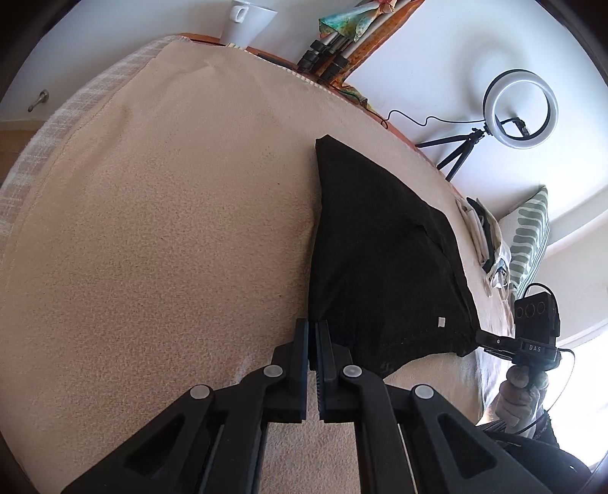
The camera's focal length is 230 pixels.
Query: Please estimate how far the beige cover at pixel [171, 228] lies from the point at [384, 197]. [centimetres]
Result: Roughly 17.8 centimeters.
Query: In this photo, does the beige cover at pixel [171, 228] lie less than 20 centimeters from the point the shot was taken from? Yes or no?
Result: Yes
Query: What's the camera depth reading for the point at [401, 92]? [centimetres]
Result: 40.6 centimeters.
Query: dist the point at [116, 178] to the point at [401, 92]? [centimetres]
Result: Roughly 57.1 centimeters in a straight line.
Query: Guess how far the point at [150, 262] is from the lens. [centimetres]
Result: Maybe 10.1 centimeters.
Query: Seen from the camera, which is farther off, the point at [341, 89] or the point at [116, 178]?
Result: the point at [341, 89]
Query: Could you estimate how far the point at [328, 380] is from the camera? [centimetres]
Result: About 7.4 centimeters.
Query: In this picture, how far from the camera is the point at [131, 143]? [centimetres]
Result: Roughly 11.2 centimeters from the viewpoint.
